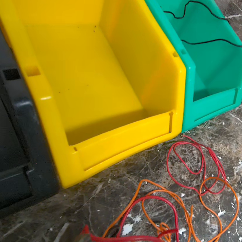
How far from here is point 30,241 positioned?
0.535 ft

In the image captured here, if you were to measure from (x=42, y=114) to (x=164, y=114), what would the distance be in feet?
0.34

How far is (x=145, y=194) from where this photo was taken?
19.6 cm

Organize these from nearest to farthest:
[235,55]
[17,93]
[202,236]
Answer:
[17,93], [202,236], [235,55]

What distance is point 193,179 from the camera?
216 mm

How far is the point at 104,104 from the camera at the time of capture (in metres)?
0.23

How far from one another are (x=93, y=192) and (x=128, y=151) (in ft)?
0.16

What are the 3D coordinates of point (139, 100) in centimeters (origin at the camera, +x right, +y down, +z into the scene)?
(2.4, -2.3, 24.2)

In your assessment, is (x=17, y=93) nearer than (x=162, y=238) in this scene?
Yes

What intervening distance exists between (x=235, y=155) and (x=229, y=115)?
0.213ft

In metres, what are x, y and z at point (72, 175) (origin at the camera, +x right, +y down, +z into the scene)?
(-0.032, 0.037, 0.153)

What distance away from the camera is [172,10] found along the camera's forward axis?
11.65 inches

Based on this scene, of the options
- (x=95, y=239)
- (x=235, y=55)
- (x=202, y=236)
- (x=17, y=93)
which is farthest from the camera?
(x=235, y=55)

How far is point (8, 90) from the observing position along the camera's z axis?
0.410 ft

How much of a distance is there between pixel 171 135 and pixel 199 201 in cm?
8.1

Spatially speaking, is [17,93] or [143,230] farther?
[143,230]

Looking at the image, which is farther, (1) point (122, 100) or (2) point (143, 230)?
(1) point (122, 100)

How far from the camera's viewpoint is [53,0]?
23.2cm

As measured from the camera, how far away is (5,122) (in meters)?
0.20

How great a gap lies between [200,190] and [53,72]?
196mm

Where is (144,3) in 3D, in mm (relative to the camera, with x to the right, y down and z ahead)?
(25, -108, 202)

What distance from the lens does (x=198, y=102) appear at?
20.6cm

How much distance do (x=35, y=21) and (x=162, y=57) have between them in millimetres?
141
